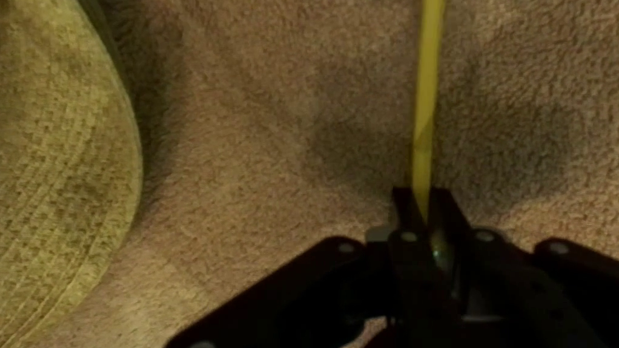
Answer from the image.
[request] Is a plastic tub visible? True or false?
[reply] false
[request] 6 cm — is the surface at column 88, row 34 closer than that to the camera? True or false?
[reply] false
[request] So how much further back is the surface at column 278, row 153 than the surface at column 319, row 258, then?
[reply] 6.0 cm
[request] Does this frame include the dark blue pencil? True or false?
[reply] false
